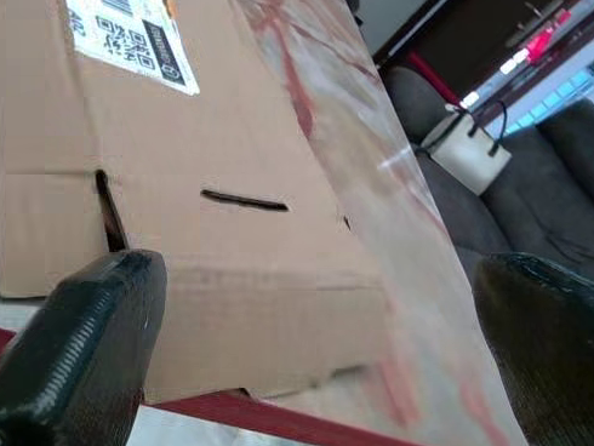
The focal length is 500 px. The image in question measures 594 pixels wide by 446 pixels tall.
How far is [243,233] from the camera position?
16.0 centimetres

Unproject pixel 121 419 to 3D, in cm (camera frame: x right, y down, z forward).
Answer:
(-2.7, 3.0, 7.4)

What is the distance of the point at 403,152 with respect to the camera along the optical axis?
0.40 metres

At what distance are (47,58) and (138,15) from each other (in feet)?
0.21

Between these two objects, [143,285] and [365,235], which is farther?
[365,235]

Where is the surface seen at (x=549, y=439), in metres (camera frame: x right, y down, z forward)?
(0.039, 0.033, 0.076)

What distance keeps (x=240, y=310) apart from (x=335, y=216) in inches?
3.66

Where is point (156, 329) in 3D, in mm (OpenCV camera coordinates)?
(-28, 21, 98)

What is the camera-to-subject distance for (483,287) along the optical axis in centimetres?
9.9

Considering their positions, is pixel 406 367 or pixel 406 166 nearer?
pixel 406 367

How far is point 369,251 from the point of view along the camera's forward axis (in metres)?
0.24

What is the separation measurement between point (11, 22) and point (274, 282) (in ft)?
0.39

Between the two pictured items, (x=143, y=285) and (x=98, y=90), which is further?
(x=98, y=90)

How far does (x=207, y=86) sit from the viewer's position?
0.21m

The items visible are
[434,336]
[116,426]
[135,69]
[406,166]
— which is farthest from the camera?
[406,166]

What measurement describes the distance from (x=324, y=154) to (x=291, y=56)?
4.16 inches

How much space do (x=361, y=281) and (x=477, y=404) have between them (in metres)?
0.09

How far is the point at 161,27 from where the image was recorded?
0.21 metres

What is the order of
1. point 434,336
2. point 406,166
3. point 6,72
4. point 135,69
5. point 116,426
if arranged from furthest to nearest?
point 406,166 → point 434,336 → point 135,69 → point 6,72 → point 116,426

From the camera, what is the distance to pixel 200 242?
0.14 metres

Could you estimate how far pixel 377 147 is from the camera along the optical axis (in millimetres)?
356

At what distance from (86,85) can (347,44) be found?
37.1cm

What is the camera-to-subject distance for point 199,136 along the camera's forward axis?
7.13 inches
